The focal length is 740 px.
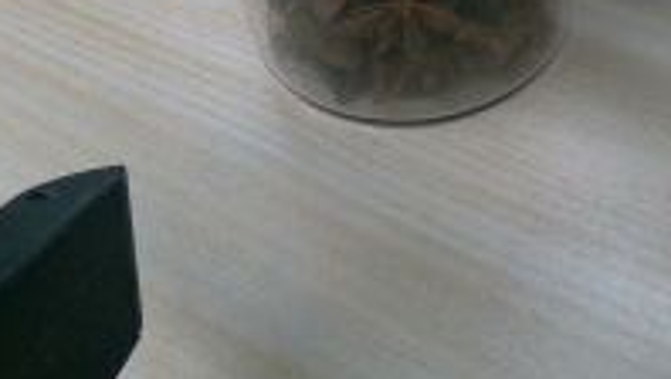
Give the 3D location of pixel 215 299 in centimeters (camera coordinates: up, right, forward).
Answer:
(-1.8, -1.9, 12.2)

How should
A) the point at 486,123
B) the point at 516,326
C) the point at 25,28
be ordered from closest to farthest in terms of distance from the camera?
the point at 516,326 → the point at 486,123 → the point at 25,28

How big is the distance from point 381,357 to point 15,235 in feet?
0.197

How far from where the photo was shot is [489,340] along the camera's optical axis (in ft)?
0.365

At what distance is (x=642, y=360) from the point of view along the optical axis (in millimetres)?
106

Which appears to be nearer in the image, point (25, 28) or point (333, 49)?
point (333, 49)

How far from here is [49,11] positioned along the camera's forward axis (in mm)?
165

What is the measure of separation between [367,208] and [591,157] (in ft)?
0.131

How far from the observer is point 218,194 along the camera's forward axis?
0.133 m

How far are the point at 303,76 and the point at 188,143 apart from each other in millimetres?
25

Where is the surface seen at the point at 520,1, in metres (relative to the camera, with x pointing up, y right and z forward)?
(0.031, 0.030, 0.117)

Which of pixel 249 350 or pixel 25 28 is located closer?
pixel 249 350

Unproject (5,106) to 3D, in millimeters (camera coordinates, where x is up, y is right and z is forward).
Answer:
(17, -65, 152)

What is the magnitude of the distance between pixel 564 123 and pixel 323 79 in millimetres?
44

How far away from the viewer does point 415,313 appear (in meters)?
0.115

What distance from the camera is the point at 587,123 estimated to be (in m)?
0.129

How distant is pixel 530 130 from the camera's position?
130 mm

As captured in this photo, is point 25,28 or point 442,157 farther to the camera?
point 25,28

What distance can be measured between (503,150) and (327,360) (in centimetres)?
4.7

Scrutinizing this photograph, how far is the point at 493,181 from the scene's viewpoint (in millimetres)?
125

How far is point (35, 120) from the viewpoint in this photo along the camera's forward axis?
0.149 meters

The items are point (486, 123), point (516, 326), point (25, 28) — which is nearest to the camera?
point (516, 326)
